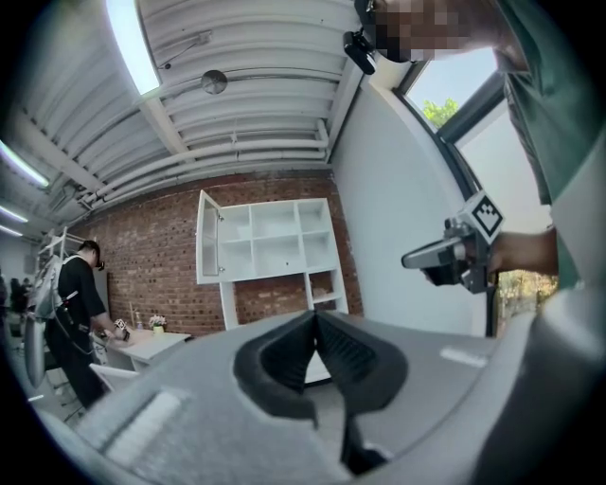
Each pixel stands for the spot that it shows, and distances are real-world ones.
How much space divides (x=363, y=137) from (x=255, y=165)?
1207mm

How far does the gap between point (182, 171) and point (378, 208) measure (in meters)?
2.179

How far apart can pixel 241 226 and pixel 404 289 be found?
5.228 ft

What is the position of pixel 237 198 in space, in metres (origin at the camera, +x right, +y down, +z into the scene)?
(-0.845, -0.505, 1.540)

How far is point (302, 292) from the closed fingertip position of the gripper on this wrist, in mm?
1389

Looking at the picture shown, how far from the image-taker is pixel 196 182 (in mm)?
1504

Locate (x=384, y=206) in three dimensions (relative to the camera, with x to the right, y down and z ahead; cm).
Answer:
(61.9, -29.0, 107.6)

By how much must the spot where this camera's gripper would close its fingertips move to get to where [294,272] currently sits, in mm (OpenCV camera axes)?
(-126, 205, 1062)

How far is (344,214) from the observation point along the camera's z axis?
5.667ft

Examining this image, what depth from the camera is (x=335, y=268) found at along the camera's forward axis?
123.5 centimetres

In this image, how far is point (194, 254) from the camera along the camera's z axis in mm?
1318

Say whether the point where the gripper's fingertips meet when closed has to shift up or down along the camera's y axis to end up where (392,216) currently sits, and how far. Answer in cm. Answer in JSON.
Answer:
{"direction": "up", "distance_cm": 24.8}

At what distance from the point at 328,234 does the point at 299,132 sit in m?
1.357

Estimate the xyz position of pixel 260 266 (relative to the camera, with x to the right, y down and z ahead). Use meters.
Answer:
(-0.467, 0.246, 1.333)

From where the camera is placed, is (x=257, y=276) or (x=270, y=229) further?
(x=270, y=229)

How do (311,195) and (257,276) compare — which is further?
(311,195)

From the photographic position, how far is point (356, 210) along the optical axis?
149.6 cm

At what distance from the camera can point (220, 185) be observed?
5.070 ft

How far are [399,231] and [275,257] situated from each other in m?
1.112

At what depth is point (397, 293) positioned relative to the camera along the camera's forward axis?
40.57 inches

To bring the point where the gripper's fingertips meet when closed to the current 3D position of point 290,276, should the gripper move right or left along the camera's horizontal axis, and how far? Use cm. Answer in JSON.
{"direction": "left", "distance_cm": 20.2}

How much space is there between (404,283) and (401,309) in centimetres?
23.7

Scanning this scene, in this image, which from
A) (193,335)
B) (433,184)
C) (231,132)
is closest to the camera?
(433,184)

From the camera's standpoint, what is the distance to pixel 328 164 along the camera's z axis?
1850 millimetres

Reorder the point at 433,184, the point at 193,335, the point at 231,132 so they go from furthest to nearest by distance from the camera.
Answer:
1. the point at 231,132
2. the point at 193,335
3. the point at 433,184

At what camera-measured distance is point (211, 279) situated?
89.5cm

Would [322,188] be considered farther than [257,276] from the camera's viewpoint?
Yes
